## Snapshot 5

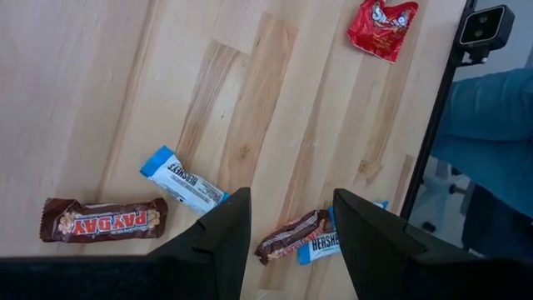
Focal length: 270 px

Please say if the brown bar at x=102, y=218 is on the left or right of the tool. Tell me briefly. Left!
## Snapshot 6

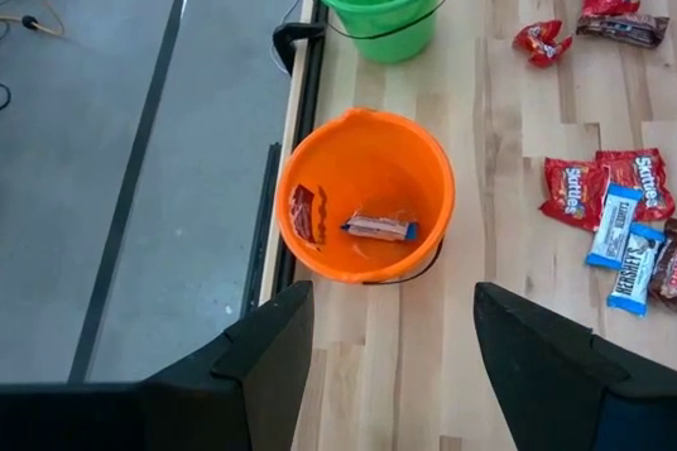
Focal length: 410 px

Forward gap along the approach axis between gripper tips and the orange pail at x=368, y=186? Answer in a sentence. That'd be 15.0in.
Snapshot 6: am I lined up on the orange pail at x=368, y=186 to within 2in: No
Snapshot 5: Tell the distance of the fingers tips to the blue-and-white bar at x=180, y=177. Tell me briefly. My estimate: 6.6in.
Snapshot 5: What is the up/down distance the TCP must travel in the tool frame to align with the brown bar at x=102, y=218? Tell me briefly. Roughly 3.0in down.
